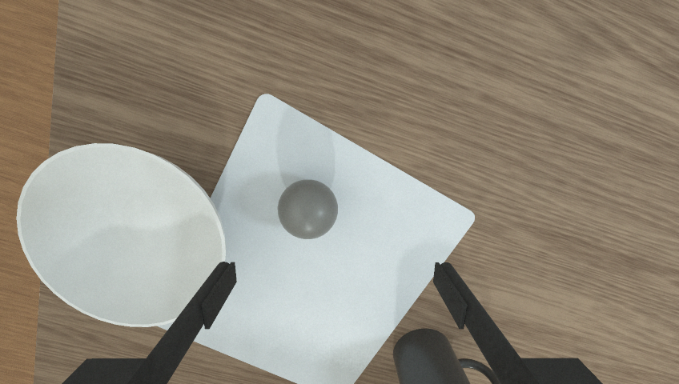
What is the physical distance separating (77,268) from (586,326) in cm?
57.3

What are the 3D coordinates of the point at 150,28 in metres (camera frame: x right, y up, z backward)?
(-0.167, 0.145, -0.254)

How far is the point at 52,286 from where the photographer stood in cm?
26.0

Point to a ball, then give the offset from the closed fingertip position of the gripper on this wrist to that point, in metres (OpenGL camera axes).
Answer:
(307, 209), offset (-0.025, 0.029, -0.088)

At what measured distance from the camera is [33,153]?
0.989m

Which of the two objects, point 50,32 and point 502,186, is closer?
point 502,186

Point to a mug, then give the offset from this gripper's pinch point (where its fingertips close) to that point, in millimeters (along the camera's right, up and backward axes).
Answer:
(432, 360), offset (102, -136, -151)

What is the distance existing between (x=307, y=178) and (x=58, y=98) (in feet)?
0.796

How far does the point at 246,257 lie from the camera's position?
317mm

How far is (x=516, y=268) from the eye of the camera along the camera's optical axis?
332 mm

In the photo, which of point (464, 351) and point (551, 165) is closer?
point (551, 165)

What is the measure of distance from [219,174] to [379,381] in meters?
0.325

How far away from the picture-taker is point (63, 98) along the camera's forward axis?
0.268m

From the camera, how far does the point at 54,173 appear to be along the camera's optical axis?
9.49 inches

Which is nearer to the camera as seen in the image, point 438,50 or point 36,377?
point 438,50

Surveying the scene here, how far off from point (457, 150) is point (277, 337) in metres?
0.297

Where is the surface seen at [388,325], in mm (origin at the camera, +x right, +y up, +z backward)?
(59, -160, -347)

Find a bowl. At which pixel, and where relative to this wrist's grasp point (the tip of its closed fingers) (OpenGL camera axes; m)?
(119, 233), offset (-0.226, 0.001, -0.143)

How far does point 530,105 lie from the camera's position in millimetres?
282

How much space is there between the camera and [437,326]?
352 millimetres
